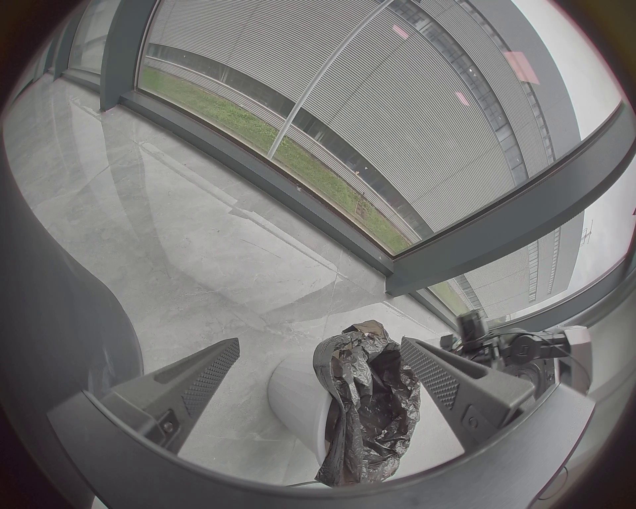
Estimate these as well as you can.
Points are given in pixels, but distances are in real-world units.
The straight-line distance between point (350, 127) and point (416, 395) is 63 cm.
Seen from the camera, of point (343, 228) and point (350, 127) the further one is point (343, 228).
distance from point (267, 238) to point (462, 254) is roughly 63 cm
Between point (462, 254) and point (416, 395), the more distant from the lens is point (462, 254).
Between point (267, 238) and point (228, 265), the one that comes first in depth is point (228, 265).
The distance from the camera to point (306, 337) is 42 cm.
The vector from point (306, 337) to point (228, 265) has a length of 27 cm.
